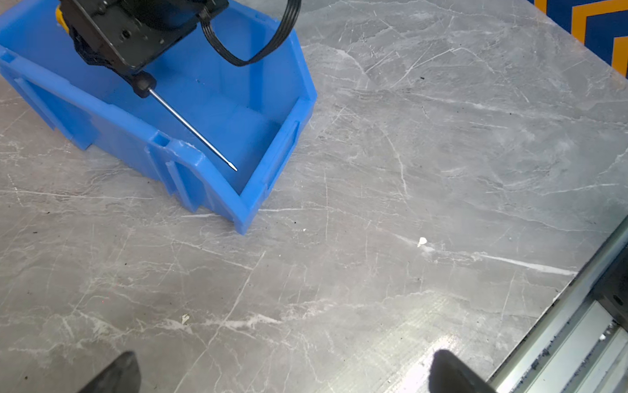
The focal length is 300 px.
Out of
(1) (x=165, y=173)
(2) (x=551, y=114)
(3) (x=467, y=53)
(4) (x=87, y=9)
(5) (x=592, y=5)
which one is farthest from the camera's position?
(5) (x=592, y=5)

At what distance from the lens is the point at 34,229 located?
0.26 meters

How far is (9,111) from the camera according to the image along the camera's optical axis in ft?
0.98

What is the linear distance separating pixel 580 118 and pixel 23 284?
0.68 meters

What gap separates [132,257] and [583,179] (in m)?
0.53

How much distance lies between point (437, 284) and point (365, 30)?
0.35 m

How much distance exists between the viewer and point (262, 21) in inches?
10.64

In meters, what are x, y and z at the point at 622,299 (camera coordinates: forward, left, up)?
(0.333, -0.311, -0.098)

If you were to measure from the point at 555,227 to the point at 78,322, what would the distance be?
494mm

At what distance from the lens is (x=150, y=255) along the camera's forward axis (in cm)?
26.8

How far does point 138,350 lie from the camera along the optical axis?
23.8 cm

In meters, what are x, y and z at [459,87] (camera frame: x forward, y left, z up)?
(0.442, -0.201, 0.143)

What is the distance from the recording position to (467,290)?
315mm

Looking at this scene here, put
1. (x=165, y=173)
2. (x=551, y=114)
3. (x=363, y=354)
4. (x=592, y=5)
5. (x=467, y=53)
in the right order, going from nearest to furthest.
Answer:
(x=165, y=173) → (x=363, y=354) → (x=551, y=114) → (x=467, y=53) → (x=592, y=5)

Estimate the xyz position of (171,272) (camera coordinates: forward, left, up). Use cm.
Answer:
(26.7, 13.2, -6.6)

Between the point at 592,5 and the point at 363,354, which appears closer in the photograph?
the point at 363,354

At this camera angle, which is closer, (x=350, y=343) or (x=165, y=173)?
(x=165, y=173)

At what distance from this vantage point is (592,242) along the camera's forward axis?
36.8 cm

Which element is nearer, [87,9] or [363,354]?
[87,9]

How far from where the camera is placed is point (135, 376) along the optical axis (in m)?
0.09

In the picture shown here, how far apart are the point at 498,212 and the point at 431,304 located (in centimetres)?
13.9

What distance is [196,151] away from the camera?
0.656ft

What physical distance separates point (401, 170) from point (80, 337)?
13.73 inches
